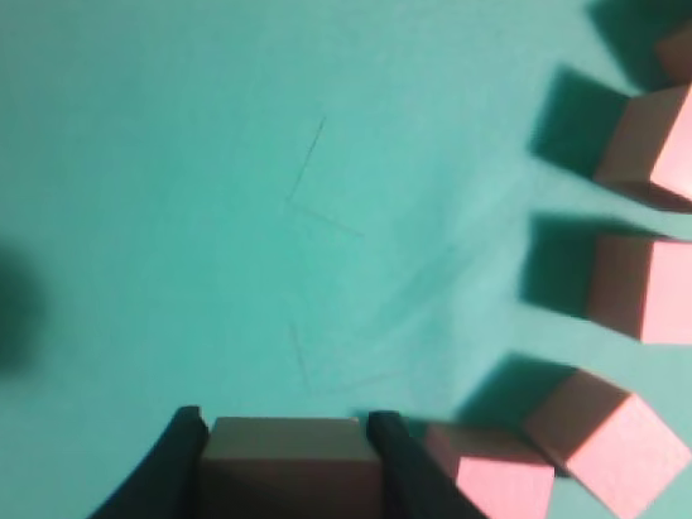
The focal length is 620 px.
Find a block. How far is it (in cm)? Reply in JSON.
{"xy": [288, 504], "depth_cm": 9.3}
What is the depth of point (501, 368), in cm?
21.6
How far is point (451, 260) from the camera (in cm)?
20.9
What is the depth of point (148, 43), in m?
0.194
